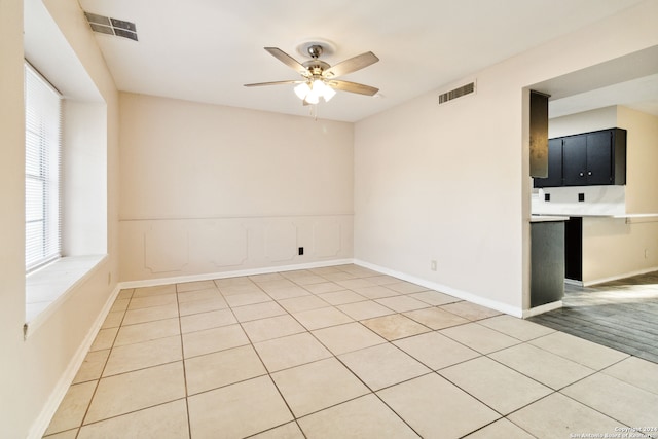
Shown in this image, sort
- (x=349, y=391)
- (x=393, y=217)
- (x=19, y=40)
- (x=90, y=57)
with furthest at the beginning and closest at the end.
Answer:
1. (x=393, y=217)
2. (x=90, y=57)
3. (x=349, y=391)
4. (x=19, y=40)

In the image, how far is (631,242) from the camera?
485 cm

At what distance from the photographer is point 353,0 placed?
2.26m

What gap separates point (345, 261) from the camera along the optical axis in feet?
19.0

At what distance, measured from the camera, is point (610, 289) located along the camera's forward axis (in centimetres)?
412

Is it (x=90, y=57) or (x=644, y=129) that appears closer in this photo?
(x=90, y=57)

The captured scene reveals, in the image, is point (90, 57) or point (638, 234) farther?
point (638, 234)

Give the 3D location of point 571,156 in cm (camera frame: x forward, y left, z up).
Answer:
(502, -384, 99)

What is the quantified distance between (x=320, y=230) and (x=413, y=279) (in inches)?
72.5

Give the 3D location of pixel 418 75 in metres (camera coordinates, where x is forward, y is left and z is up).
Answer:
(3.59, -1.02, 1.63)

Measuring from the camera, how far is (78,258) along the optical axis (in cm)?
299

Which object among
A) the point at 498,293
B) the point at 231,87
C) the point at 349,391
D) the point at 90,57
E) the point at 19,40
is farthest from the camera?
the point at 231,87

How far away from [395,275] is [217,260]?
2.68 meters

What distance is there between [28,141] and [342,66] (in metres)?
2.52

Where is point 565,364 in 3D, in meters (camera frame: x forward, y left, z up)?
(2.23, -1.67, -1.02)

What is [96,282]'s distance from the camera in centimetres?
281

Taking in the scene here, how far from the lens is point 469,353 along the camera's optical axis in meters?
2.40

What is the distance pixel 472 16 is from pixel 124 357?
145 inches

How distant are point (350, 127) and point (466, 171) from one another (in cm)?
266

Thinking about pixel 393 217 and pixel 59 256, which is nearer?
pixel 59 256

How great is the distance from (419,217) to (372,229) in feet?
3.73

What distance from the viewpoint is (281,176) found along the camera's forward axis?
5.18 meters

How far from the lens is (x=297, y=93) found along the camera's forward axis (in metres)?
2.92
